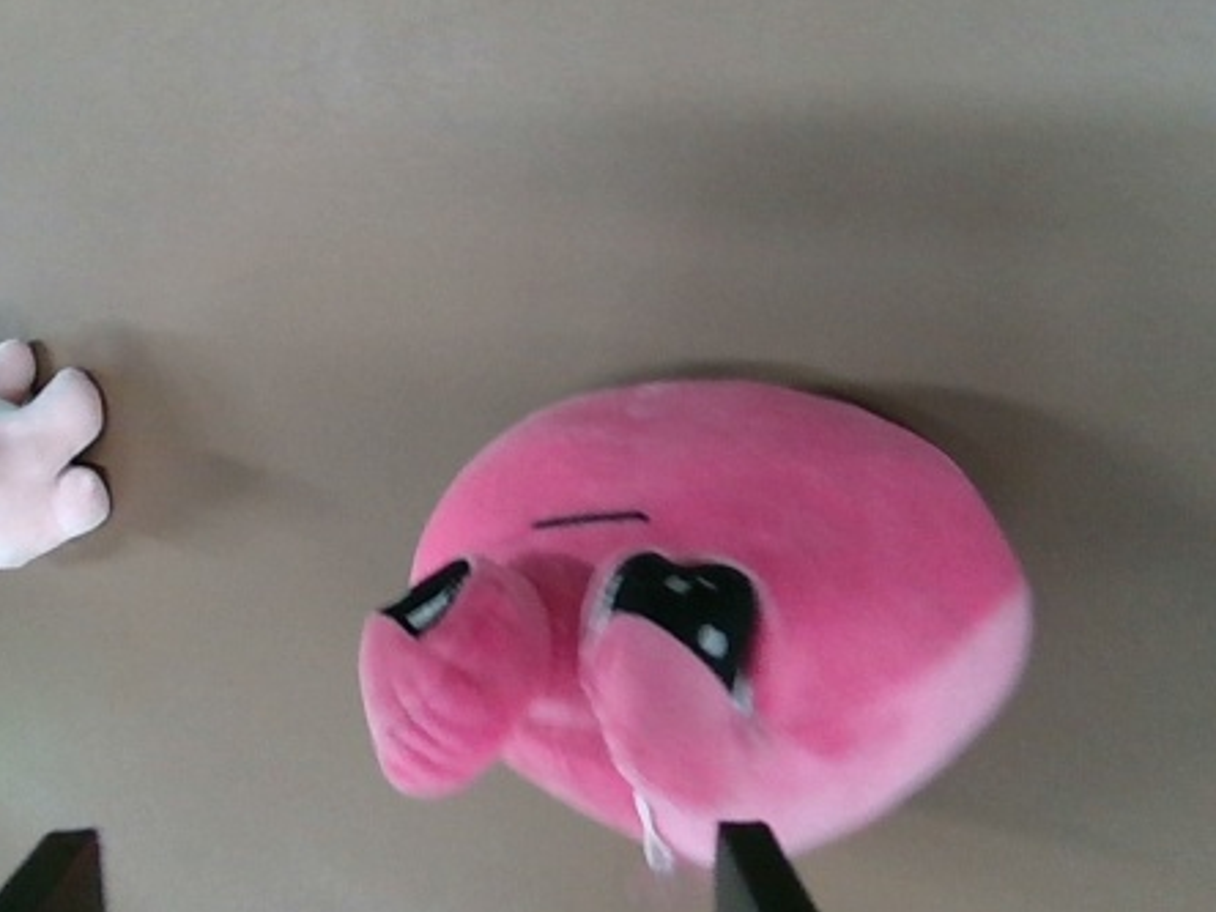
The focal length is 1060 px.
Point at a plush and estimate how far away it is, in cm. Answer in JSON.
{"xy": [702, 603], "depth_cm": 24.8}
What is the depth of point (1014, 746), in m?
0.362
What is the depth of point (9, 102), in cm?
56.6
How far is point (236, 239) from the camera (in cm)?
49.9
